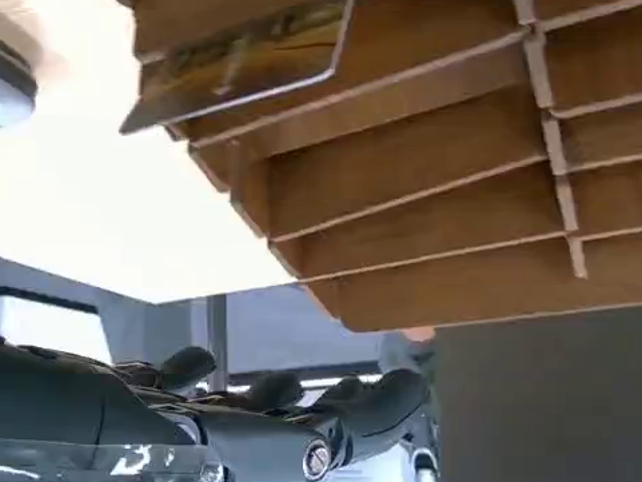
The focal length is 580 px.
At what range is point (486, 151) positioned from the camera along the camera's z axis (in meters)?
0.183

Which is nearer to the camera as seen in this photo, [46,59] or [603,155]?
[603,155]

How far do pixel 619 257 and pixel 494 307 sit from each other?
4.7 centimetres

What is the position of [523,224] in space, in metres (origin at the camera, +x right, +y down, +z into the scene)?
(0.068, -0.005, 0.199)

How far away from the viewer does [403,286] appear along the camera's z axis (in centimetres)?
24.0

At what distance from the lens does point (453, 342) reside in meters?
0.335

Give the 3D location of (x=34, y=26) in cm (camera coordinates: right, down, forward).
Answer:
(-13.0, -9.8, 25.3)

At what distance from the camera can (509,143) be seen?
0.593 feet

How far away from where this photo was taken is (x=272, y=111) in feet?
0.564

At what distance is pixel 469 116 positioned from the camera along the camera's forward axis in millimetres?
190

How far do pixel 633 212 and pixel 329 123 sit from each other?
10.1 cm

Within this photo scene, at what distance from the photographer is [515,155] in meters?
0.178

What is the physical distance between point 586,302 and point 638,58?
0.294 ft

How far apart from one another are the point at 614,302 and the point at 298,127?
12.6 centimetres

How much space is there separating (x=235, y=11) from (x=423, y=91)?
65mm

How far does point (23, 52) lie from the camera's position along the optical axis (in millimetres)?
269

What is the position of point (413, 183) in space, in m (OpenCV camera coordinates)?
(0.030, -0.019, 0.192)

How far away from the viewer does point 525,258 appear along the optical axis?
0.736ft

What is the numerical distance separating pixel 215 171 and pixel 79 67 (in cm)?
14.2
